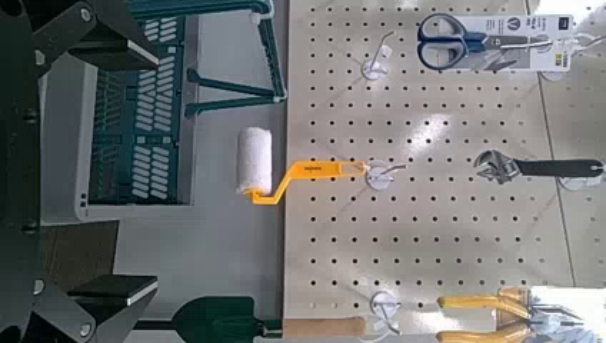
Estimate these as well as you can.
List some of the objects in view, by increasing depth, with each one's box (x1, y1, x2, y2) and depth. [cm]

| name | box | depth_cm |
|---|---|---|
| yellow paint roller | [237, 127, 367, 204] | 37.3 |
| blue scissors | [417, 13, 552, 70] | 39.9 |
| beige pegboard | [535, 0, 606, 287] | 47.6 |
| beige pegboard | [284, 0, 572, 334] | 48.5 |
| white wall hook | [362, 30, 396, 81] | 49.0 |

